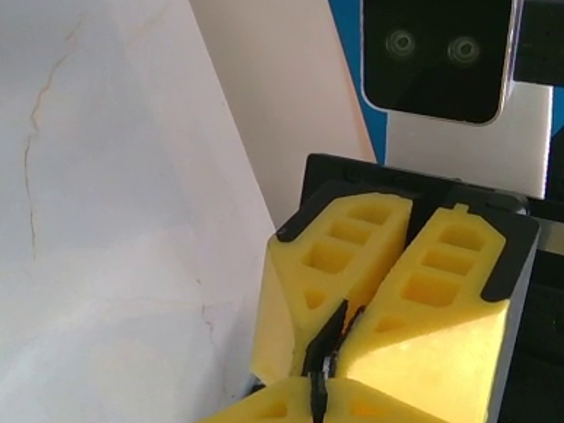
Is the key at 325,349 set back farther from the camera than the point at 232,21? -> no
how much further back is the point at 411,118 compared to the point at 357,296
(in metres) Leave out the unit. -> 0.054
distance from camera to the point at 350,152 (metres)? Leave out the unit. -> 0.654
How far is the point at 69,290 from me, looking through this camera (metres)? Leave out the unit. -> 0.356
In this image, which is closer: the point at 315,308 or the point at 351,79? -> point at 315,308
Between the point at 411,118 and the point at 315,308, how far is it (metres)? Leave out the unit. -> 0.082
